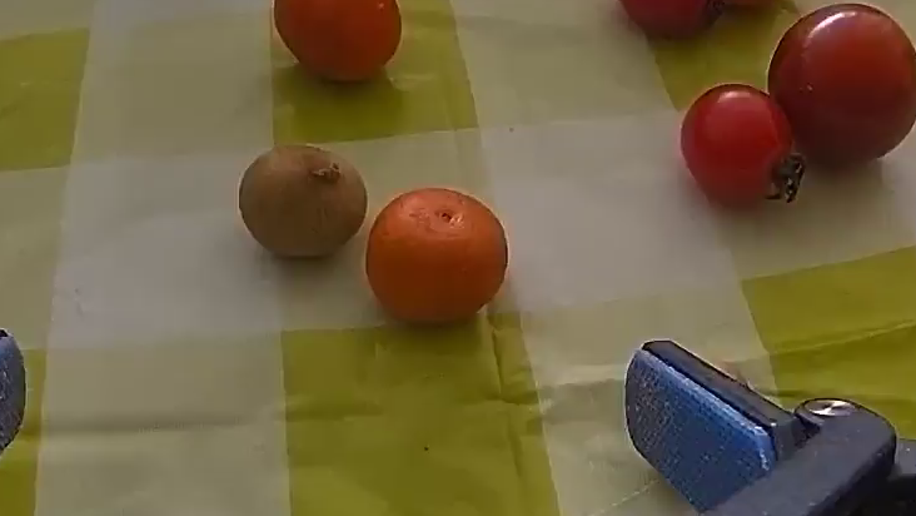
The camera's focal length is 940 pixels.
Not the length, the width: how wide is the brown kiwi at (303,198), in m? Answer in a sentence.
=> Side to side, the width of the brown kiwi at (303,198) is about 0.030 m.
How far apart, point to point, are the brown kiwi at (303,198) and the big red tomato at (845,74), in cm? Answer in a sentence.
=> The direct distance between the brown kiwi at (303,198) and the big red tomato at (845,74) works out to 13.8 cm.
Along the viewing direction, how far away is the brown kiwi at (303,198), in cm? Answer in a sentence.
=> The brown kiwi at (303,198) sits 21.3 cm from the camera.
